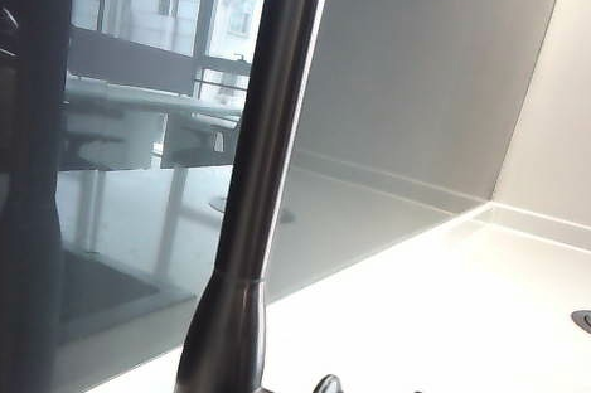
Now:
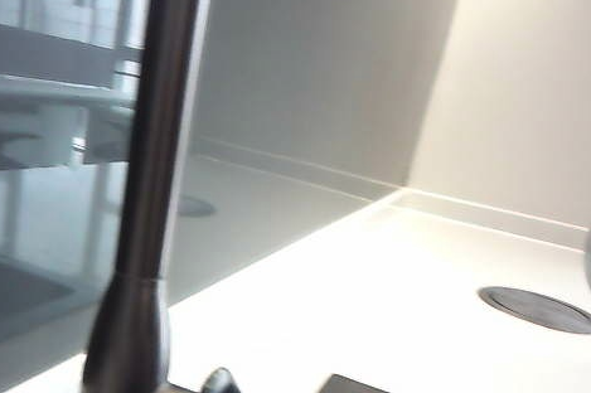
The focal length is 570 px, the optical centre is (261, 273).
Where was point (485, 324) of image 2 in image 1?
[580, 350]
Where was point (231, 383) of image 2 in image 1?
[339, 392]
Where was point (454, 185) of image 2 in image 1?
[544, 202]
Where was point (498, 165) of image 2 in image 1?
out of view
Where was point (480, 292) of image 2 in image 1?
[575, 317]
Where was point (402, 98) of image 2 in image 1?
[494, 110]
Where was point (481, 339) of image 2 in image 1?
[577, 366]
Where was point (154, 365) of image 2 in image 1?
[250, 368]
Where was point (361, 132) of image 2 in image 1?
[449, 144]
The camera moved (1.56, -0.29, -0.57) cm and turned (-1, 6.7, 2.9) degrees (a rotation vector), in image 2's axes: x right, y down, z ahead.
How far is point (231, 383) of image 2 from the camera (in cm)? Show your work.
Same point in image 1: (339, 392)
Lens distortion: small
With the camera's turn undone = (339, 392) rotated by (1, -6.7, -2.9) degrees = (277, 378)
Parallax in x = 277 - 231 = 46 px
Pixels from centre = 277 - 261 = 16 px
Depth = (focal length × move right - pixels from centre × move ahead) / parallax = (570 × 1.56 - 16 × (-0.57)) / 46 = (889.2 - (-9.12)) / 46 = 898.32 / 46 = 19.5 cm
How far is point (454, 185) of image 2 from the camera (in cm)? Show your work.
Same point in image 1: (544, 202)
Lens distortion: small
With the camera's turn undone = (544, 202) rotated by (1, -6.7, -2.9) degrees = (462, 184)
Parallax in x = 462 - 454 = 8 px, too small to triangulate
Estimated depth ≈ 139.8 cm
